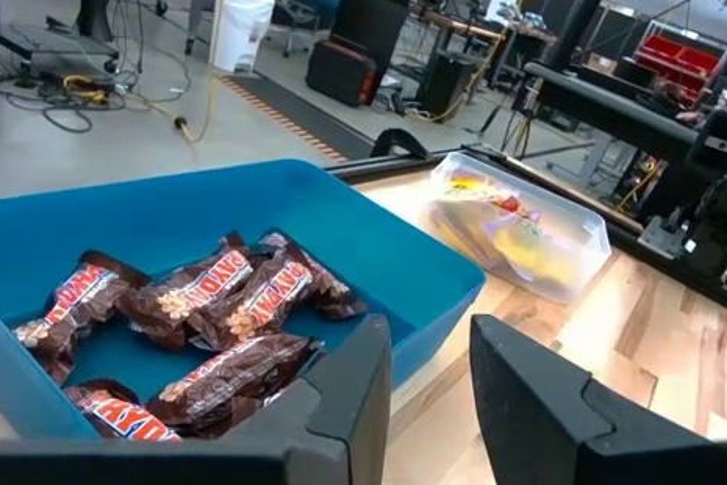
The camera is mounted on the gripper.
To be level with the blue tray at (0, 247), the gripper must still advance 137 millimetres.
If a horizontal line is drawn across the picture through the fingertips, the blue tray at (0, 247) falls above it.
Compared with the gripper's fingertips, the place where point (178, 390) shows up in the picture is lower.
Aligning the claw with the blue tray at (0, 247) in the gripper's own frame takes 202 millimetres left and 30 millimetres down.
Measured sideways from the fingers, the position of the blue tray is 202 millimetres left.
